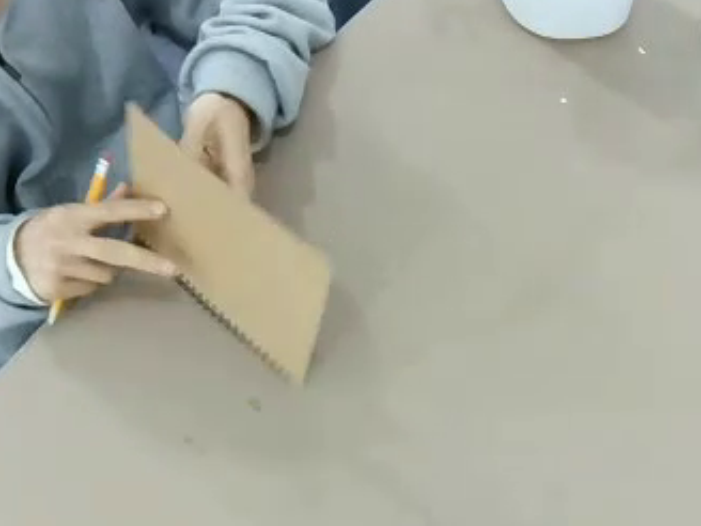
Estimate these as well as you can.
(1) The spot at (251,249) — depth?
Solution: 52.7cm.
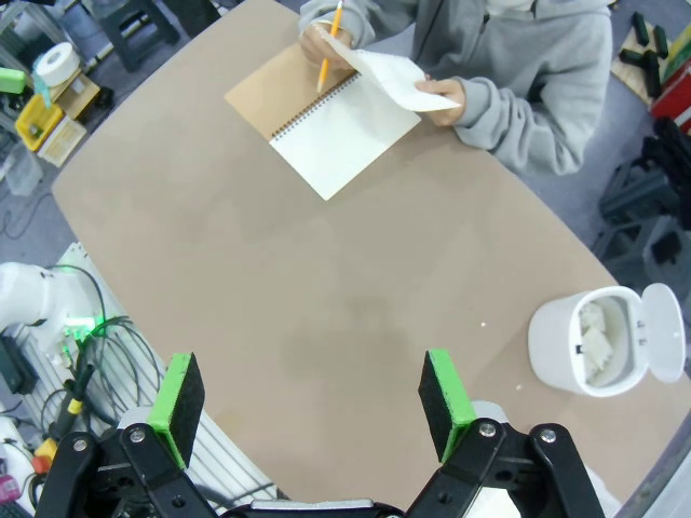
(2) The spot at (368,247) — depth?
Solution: 56.9cm.
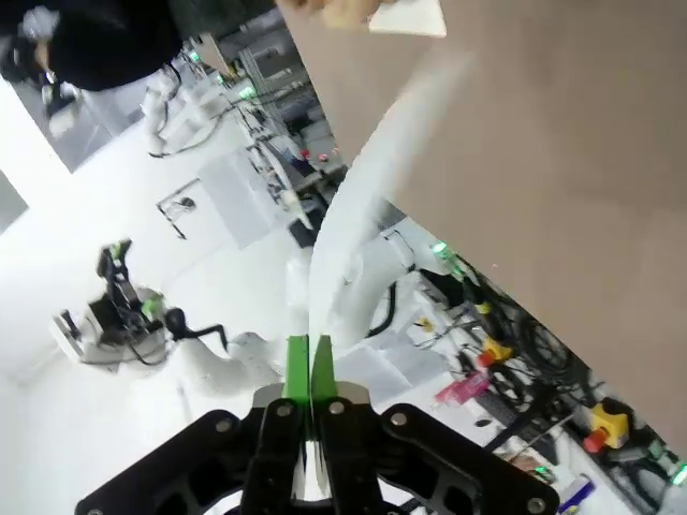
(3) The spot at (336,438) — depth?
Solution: 9.5cm.
